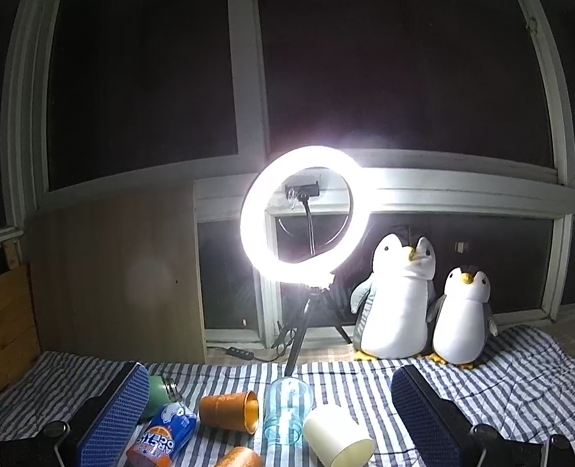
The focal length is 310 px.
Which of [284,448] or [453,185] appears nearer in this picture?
[284,448]

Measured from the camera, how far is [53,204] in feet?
2.289

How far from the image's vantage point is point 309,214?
0.604 meters

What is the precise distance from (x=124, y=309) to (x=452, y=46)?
3.633 feet

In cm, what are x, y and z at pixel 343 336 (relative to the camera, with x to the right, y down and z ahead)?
(14.2, 25.2, 71.6)

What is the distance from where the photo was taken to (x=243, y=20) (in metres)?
0.608

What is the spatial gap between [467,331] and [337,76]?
649mm

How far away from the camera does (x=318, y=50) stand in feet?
2.176

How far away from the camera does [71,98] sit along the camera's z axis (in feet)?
2.188

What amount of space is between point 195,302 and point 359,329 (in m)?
0.385

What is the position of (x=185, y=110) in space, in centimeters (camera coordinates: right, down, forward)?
(-23.8, -30.5, 66.7)

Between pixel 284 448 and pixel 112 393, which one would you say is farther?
pixel 284 448

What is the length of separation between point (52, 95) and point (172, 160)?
0.517 meters

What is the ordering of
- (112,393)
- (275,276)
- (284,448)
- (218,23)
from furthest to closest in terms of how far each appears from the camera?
(218,23), (275,276), (284,448), (112,393)

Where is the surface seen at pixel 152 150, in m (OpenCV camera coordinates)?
(-0.326, -0.214, 0.684)

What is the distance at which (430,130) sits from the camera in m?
0.680

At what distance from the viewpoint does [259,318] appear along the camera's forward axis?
2.445 ft

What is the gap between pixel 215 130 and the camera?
2.202 ft

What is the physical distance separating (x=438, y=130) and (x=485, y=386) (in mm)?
597

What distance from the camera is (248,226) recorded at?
0.509 m

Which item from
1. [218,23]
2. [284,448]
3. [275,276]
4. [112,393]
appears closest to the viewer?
[112,393]

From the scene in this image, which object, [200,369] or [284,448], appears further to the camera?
[200,369]

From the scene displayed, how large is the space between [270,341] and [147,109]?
674 millimetres
